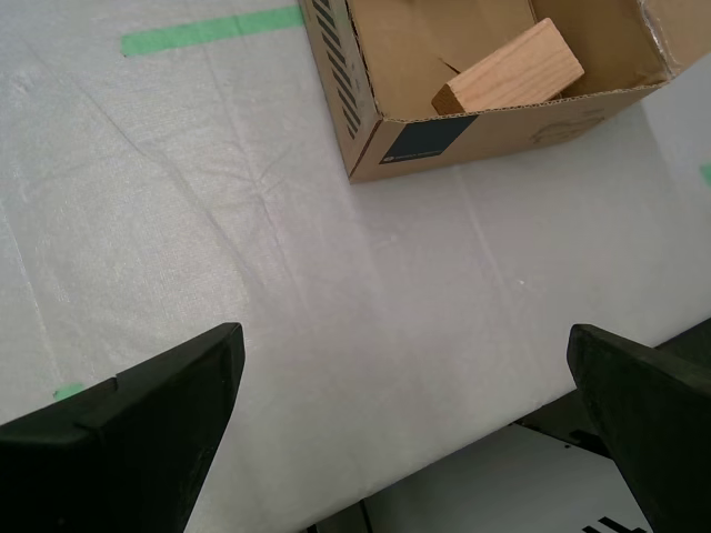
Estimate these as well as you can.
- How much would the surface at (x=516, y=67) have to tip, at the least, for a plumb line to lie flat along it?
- Around 86°
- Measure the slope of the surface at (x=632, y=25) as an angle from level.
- Around 88°
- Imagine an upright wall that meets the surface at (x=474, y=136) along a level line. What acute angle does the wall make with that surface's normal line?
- Around 90°
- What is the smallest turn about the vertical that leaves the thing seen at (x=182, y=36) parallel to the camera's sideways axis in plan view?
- Around 21°
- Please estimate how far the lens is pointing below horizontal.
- Around 75°
